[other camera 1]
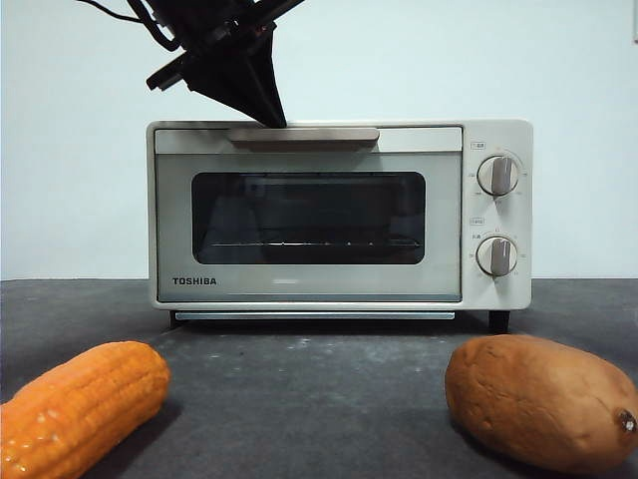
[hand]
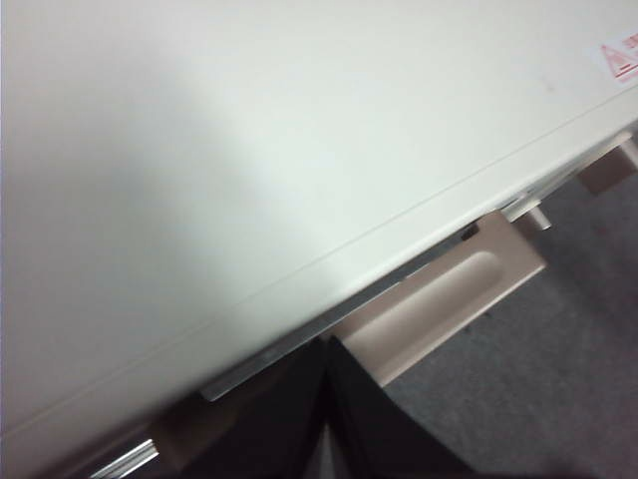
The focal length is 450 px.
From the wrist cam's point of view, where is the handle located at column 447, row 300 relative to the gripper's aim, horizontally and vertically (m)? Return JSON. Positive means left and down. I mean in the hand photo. {"left_m": -0.037, "down_m": -0.004}
